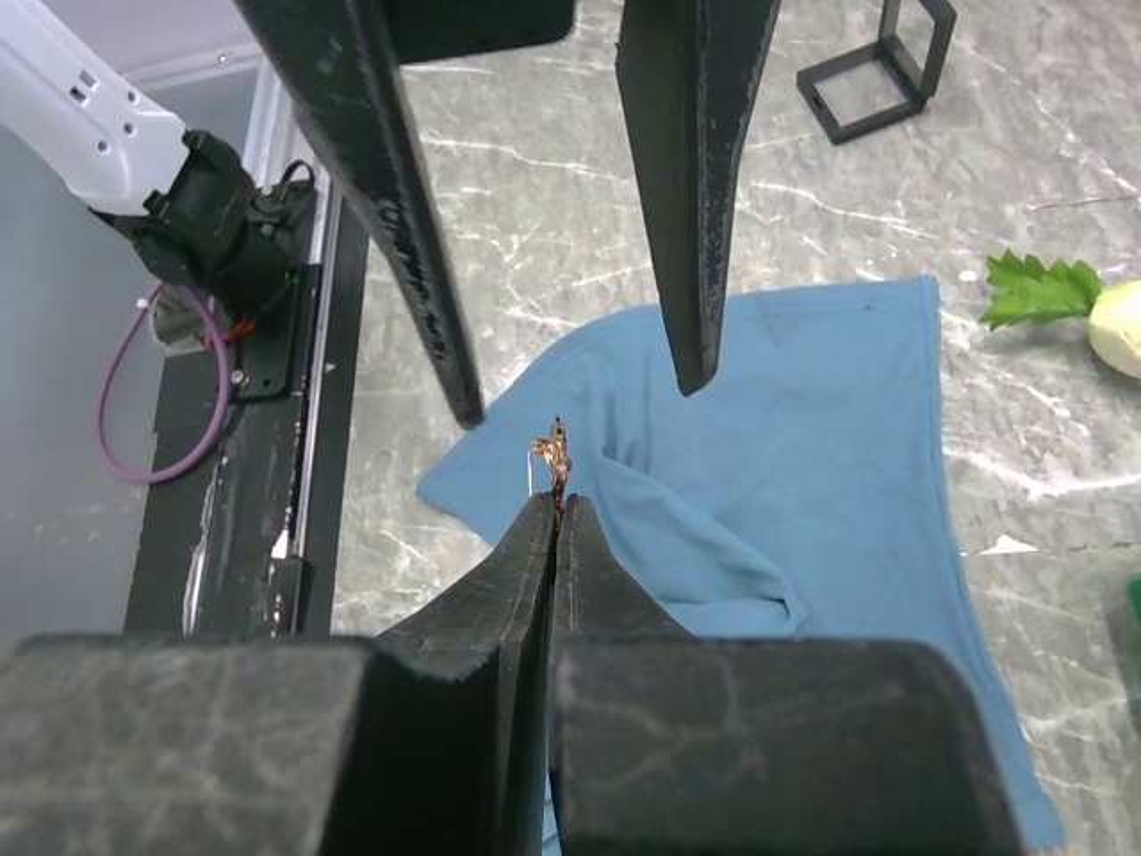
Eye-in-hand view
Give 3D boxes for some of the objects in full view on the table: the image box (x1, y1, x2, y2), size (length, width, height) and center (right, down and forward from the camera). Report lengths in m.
1. green object: [982, 250, 1102, 330], [0.056, 0.054, 0.044], [0.277, -0.074, 0.413] m

